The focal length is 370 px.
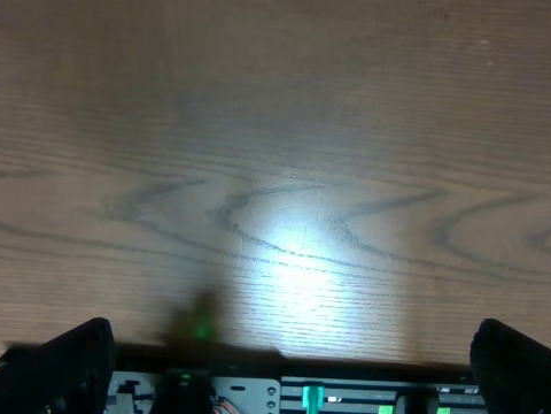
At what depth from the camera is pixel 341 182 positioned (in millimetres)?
339

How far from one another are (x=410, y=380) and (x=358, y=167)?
24.7cm

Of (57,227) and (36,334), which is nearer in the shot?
(57,227)

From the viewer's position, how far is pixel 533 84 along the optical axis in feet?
1.002

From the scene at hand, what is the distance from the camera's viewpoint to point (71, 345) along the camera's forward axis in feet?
0.265

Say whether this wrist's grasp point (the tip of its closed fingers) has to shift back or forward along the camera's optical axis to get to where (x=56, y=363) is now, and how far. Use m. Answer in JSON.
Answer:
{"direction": "back", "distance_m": 0.019}

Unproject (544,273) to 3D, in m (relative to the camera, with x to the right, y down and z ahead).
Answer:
(0.274, 0.067, 0.365)

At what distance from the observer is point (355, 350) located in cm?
40.2

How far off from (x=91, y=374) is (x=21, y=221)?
0.339 m

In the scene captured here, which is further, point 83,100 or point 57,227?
point 57,227

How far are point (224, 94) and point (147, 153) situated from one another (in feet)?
0.285

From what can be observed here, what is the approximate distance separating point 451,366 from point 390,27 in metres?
0.358

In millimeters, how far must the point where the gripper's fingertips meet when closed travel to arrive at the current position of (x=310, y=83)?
258

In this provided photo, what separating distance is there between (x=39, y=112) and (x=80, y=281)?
0.545 ft

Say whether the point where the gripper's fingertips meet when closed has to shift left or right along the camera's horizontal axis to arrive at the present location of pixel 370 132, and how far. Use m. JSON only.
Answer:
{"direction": "right", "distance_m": 0.080}

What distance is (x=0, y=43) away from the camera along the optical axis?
12.15 inches

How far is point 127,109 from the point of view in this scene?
323 millimetres

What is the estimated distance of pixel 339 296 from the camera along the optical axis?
14.97 inches

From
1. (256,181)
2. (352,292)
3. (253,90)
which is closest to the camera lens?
(253,90)

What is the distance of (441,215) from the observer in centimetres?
34.7

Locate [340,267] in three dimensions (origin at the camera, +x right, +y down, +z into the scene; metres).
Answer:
(0.065, 0.060, 0.369)

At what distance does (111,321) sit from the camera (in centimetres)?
39.8

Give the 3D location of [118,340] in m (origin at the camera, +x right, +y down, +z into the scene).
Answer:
(-0.168, 0.144, 0.406)

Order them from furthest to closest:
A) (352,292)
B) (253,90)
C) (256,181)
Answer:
(352,292) > (256,181) > (253,90)

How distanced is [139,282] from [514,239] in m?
0.375

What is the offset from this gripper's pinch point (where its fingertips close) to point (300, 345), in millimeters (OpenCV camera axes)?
(24, 116, 307)

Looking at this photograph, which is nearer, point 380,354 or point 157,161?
point 157,161
